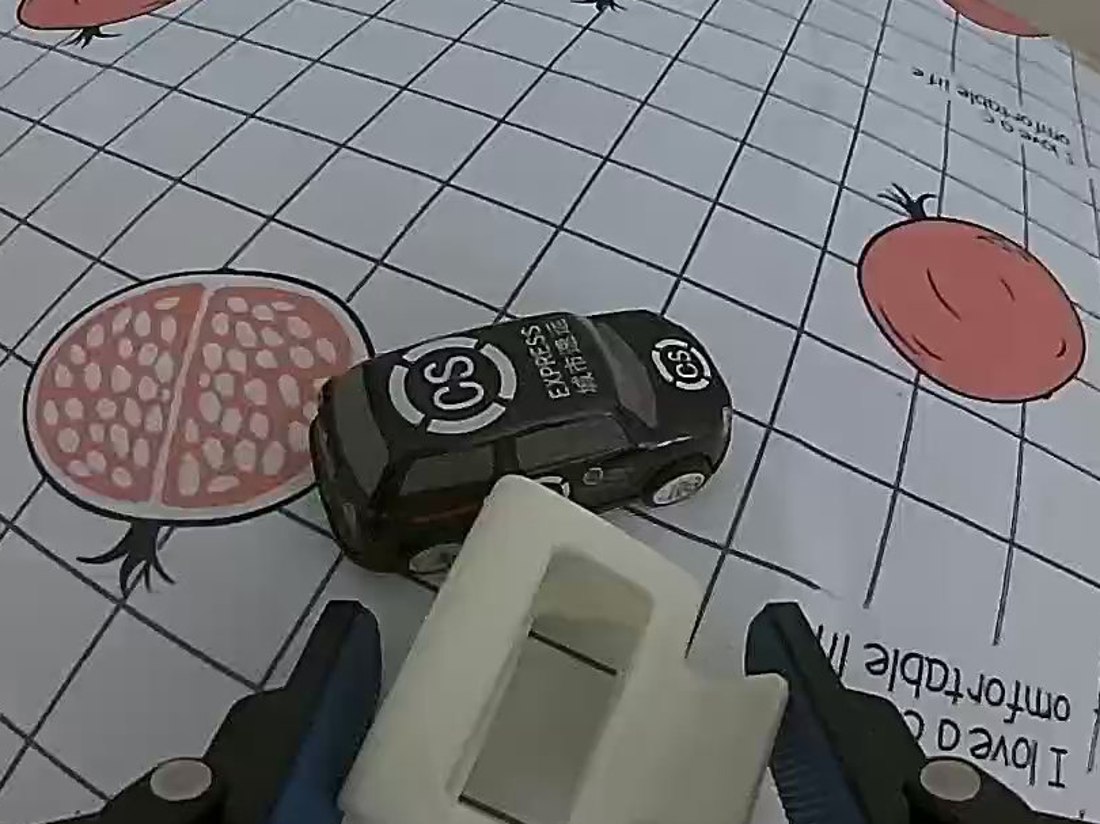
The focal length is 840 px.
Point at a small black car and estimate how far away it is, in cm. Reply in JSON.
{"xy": [609, 409], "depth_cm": 13.0}
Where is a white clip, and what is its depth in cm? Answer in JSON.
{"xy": [683, 740], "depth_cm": 10.3}
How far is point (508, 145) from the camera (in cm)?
20.2
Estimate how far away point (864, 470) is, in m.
0.161
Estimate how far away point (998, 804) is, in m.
0.069
